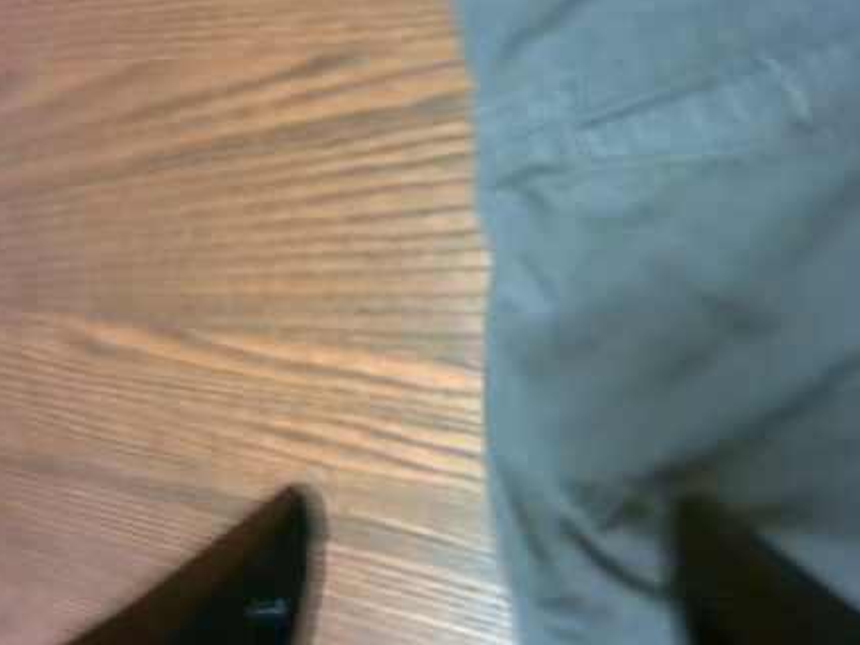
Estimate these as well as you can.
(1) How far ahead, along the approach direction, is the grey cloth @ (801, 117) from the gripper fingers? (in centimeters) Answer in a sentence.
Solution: The fingertips would come level with the grey cloth @ (801, 117) after a forward move of 14.1 centimeters.
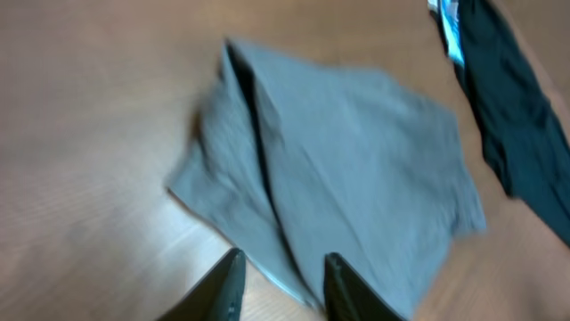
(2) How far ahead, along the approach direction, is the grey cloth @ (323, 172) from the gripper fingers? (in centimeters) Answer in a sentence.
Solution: The fingertips would come level with the grey cloth @ (323, 172) after a forward move of 16.7 centimeters.
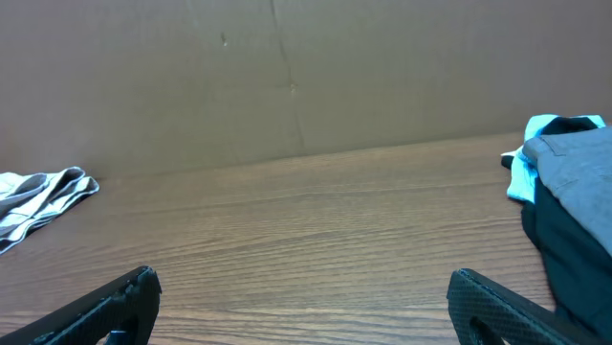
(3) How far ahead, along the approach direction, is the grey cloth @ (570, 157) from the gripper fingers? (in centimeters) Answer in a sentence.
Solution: The fingertips would come level with the grey cloth @ (570, 157) after a forward move of 27.5 centimeters.
